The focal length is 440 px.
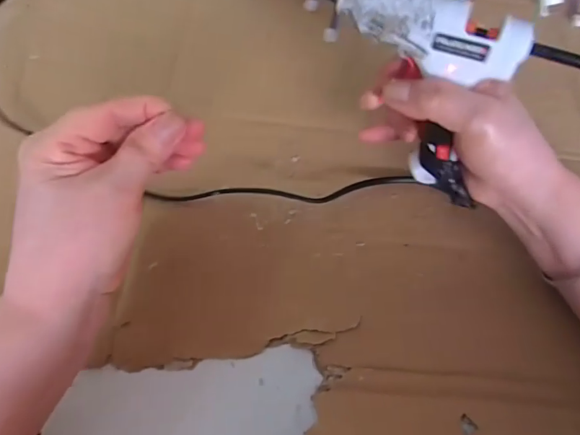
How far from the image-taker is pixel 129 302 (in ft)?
0.949

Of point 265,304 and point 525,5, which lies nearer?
point 265,304

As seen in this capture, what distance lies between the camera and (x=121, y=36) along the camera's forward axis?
373 millimetres

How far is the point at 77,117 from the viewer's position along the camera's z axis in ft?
0.688

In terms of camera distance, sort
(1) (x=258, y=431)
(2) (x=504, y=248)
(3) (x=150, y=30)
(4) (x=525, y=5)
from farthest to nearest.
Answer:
(4) (x=525, y=5)
(3) (x=150, y=30)
(2) (x=504, y=248)
(1) (x=258, y=431)

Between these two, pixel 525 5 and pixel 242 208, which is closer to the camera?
pixel 242 208

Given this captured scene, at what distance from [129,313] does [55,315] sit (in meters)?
0.083

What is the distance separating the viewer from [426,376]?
0.290 meters

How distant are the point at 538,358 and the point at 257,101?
0.266 m

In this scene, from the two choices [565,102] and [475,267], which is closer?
[475,267]

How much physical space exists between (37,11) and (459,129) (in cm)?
36.1

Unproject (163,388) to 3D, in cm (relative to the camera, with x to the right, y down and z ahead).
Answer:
(-7.6, 10.1, 28.0)

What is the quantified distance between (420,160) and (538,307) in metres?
0.122

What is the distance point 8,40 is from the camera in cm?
34.8

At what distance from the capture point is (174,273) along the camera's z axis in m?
0.297

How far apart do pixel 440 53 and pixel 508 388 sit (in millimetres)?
209

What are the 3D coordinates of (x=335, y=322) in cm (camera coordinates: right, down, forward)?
(2.9, 6.5, 29.0)

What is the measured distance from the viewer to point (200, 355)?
0.939ft

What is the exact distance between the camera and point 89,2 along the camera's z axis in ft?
1.248

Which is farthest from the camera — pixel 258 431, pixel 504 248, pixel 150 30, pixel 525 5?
pixel 525 5

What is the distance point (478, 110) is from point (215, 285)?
0.192 metres

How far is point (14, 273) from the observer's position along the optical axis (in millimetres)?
206

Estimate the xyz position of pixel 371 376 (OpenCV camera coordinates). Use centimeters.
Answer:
(5.0, 9.6, 28.5)
